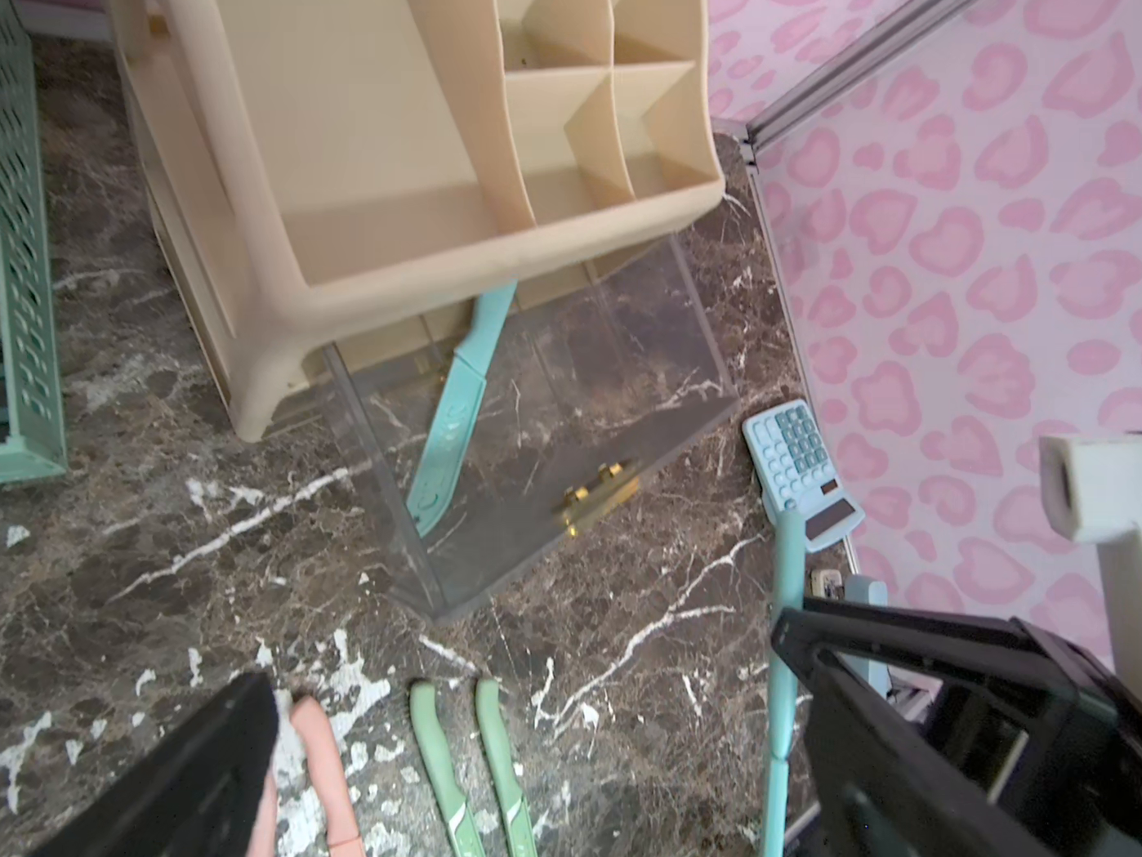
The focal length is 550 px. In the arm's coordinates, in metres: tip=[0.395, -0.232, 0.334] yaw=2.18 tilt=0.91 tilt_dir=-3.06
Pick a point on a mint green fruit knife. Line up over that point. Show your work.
Mint green fruit knife: at (495, 740)
Spot straight below the gripper: (271, 599)
Error right in the picture ~ 0.162 m
Error up in the picture ~ -0.098 m
Picture right, in the arm's axes = (cos(yaw), sin(yaw)) = (cos(2.18), sin(2.18)) = (-0.572, 0.820)
Picture up, in the arm's axes = (-sin(yaw), cos(yaw)) = (-0.820, -0.572)
Move = error right * picture right + error up * picture up = 0.162 * (-0.572, 0.820) + (-0.098) * (-0.820, -0.572) = (-0.012, 0.189) m
Target = tip + move = (0.395, -0.232) + (-0.012, 0.189) = (0.383, -0.043) m
Distance to move = sqrt((-0.012)**2 + 0.189**2) = 0.189 m
Lined up already (within 0.02 m)? 0.189 >= 0.02, so no
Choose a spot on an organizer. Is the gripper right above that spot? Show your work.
Organizer: at (419, 79)
Spot straight below the gripper: (271, 599)
Error right in the picture ~ -0.002 m
Error up in the picture ~ 0.187 m
Picture right, in the arm's axes = (cos(yaw), sin(yaw)) = (cos(2.18), sin(2.18)) = (-0.572, 0.820)
Picture up, in the arm's axes = (-sin(yaw), cos(yaw)) = (-0.820, -0.572)
Move = error right * picture right + error up * picture up = -0.002 * (-0.572, 0.820) + 0.187 * (-0.820, -0.572) = (-0.152, -0.109) m
Target = tip + move = (0.395, -0.232) + (-0.152, -0.109) = (0.243, -0.341) m
Distance to move = sqrt((-0.152)**2 + (-0.109)**2) = 0.187 m
Lined up (within 0.02 m)? 0.187 >= 0.02, so no
